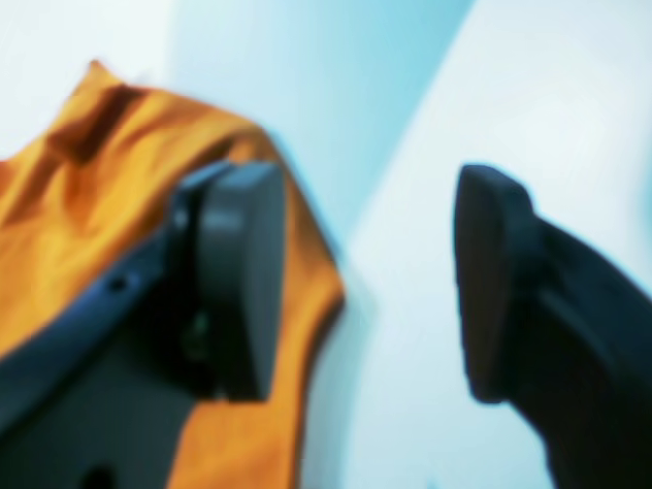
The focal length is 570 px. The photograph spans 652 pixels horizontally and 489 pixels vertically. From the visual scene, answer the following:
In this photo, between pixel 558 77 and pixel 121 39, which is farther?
pixel 121 39

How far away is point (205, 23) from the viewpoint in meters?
0.30

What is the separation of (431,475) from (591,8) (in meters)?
0.20

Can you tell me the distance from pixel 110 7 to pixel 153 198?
13.5 cm

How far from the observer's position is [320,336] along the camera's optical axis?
226mm

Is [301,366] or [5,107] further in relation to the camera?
[5,107]

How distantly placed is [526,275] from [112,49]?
0.994 ft

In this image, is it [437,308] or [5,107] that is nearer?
[437,308]

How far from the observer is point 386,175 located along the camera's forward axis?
0.787 ft

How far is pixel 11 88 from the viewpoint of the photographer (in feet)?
1.09

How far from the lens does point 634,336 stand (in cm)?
6.4

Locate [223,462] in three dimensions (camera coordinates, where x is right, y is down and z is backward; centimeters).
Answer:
(-3.9, 8.4, -22.1)

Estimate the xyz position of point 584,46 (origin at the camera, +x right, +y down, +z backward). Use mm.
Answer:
(109, -83, -229)

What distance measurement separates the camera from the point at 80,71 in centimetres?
32.0

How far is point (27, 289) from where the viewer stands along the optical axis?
0.921 ft

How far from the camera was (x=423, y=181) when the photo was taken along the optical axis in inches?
9.19

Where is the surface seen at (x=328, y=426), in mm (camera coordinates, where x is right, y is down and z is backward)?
(1, 68, -213)

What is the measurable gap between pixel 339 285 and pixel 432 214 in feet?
0.16

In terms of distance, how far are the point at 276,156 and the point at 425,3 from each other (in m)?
0.10

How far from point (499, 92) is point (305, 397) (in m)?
0.15

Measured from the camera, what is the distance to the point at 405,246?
22.7 centimetres
